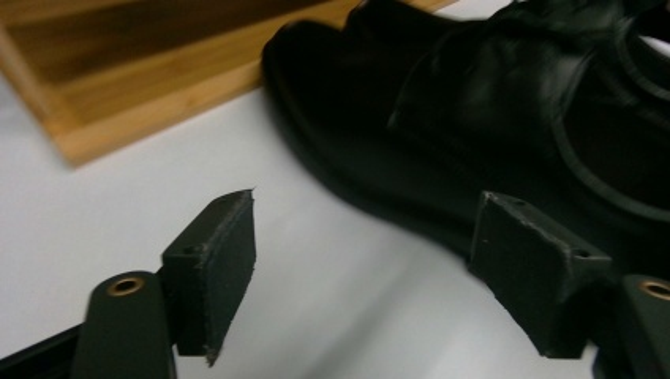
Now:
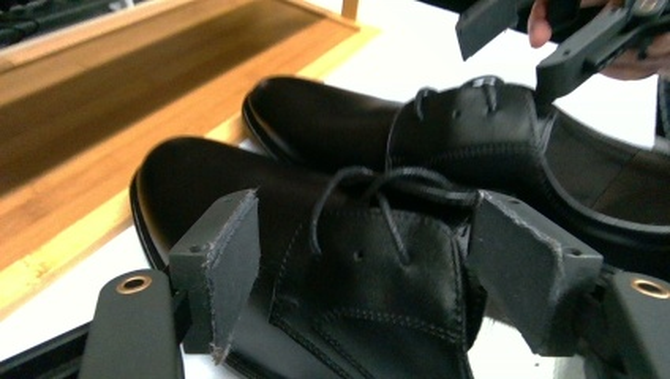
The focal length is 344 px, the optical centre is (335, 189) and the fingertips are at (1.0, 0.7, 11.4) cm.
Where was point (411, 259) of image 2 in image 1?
[517, 64]
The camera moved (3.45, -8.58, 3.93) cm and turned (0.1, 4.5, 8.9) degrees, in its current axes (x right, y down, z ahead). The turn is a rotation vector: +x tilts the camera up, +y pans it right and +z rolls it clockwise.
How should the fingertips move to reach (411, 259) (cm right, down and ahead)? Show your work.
Same point in image 1: (517, 64)
Lens distortion: small
With the camera's turn undone = (517, 64) rotated by (-0.1, -4.5, -8.9) degrees = (463, 45)
Disparity in y = 45 − 259 = -214 px
Pixels from centre = 45 − 189 = -144 px
Depth = (focal length × move down − pixels from centre × move ahead) / disparity = (344 × (-8.58) − (-144) × 3.93) / (-214) = (-2951.52 − (-565.92)) / (-214) = -2385.6 / (-214) = 11.1 cm
Right of the camera = (x − centre x) × depth / focal length = (411 − 335) × 11.1 / 344 = 2.5 cm
Down from the camera = (y − centre y) × depth / focal length = (259 − 189) × 11.1 / 344 = 2.3 cm
Offset = (right, down, depth) − fingertips = (2.5, 2.3, 11.1) − (1.0, 0.7, 11.4) = (1.5, 1.6, -0.3) cm
If I closed now, would that point be between the fingertips? maybe
